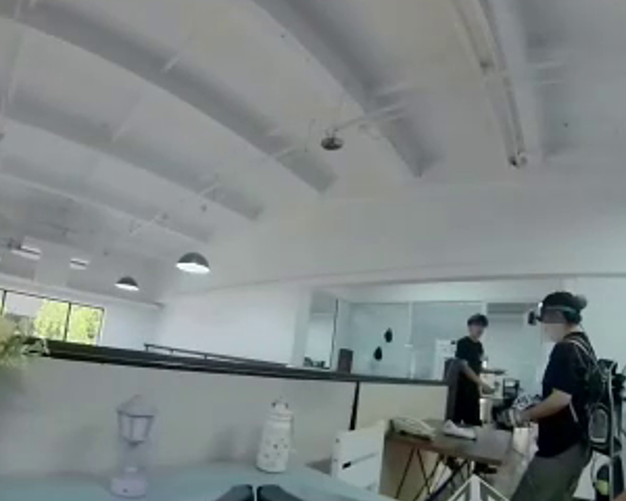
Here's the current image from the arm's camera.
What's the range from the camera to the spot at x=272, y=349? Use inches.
183.5 in
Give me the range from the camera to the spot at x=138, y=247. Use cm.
532.2 cm
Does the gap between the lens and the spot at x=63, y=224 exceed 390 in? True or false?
False
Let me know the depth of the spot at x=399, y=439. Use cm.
140.5 cm
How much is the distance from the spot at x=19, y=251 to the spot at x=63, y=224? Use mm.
926 mm
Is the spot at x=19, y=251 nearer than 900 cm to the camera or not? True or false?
True
